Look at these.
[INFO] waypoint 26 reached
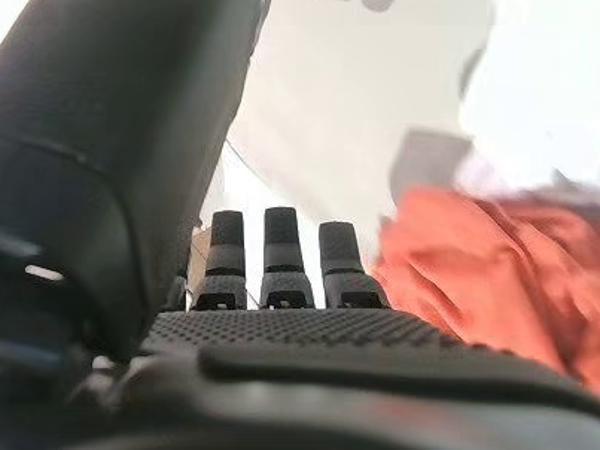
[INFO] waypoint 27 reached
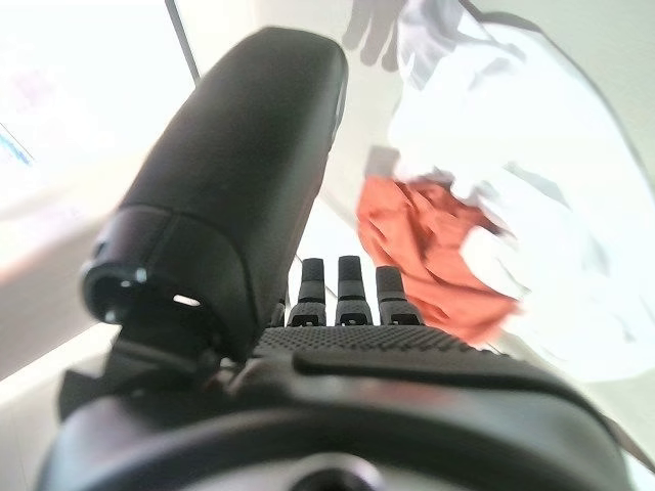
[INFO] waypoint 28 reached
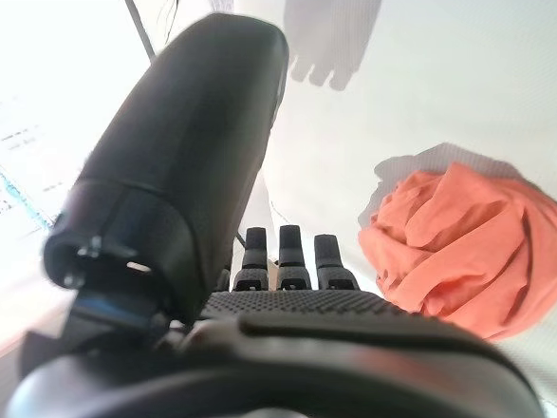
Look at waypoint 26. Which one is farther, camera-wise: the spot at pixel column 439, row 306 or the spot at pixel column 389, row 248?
The spot at pixel column 389, row 248.

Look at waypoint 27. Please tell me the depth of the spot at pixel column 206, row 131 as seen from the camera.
6.0 cm.

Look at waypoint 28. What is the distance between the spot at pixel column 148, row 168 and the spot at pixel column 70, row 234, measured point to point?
1.4 cm.

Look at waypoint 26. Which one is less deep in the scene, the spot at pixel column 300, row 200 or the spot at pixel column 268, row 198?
The spot at pixel column 300, row 200.

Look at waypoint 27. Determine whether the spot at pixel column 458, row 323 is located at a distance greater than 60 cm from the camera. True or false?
False.

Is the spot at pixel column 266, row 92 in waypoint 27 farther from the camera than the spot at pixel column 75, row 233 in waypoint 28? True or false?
True.

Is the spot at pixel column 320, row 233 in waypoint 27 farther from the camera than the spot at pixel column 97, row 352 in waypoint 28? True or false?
True.

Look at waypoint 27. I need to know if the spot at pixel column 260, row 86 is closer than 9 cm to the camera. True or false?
True.

